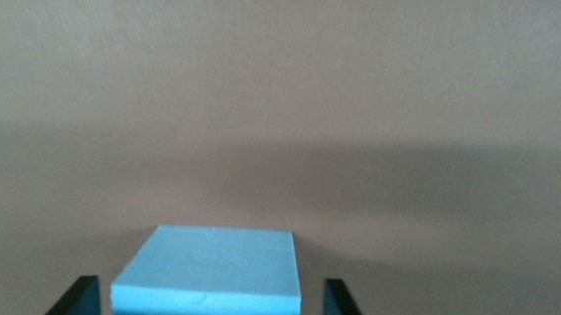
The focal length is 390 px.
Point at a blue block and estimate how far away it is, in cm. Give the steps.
Position in the image: (207, 306)
Edges: (112, 306), (300, 306)
Size in pixels = 300 − 112 = 188 px
Actual size ≈ 6.0 cm
Depth = focal length × actual size / size in pixels = 390 × 6.0 / 188 = 12.4 cm
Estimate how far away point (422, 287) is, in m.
0.18
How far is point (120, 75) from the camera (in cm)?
17.2
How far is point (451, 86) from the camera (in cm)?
16.3
